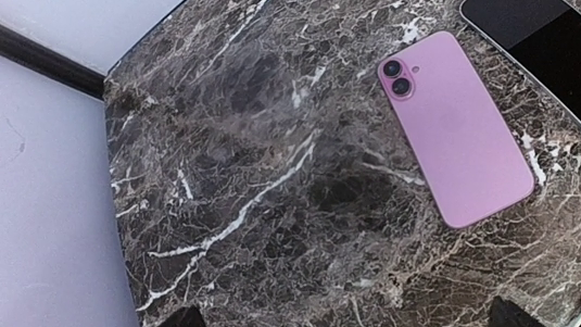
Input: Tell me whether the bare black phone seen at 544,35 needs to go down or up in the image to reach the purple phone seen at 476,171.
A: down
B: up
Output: A
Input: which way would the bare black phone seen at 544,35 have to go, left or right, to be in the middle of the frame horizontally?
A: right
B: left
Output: B
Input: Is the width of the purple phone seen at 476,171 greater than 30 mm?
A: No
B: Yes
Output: B
